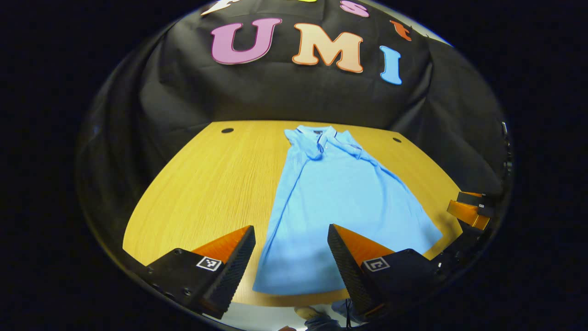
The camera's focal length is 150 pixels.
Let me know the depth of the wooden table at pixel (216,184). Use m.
0.303
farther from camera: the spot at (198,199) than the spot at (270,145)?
no
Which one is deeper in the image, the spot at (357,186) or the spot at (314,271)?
spot at (357,186)
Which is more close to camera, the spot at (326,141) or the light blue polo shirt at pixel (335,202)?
light blue polo shirt at pixel (335,202)
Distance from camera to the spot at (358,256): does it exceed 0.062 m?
yes
